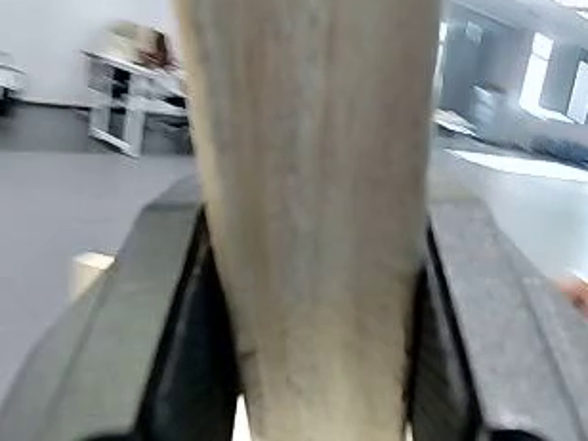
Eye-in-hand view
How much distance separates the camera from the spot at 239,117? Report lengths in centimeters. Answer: approx. 5.7 cm
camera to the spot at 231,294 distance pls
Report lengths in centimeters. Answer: approx. 6.9 cm
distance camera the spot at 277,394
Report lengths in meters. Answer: approx. 0.076 m
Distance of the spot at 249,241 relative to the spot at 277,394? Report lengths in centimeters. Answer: approx. 2.3 cm
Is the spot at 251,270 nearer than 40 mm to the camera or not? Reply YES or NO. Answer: NO
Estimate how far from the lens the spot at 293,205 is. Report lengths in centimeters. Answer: approx. 6.1 cm
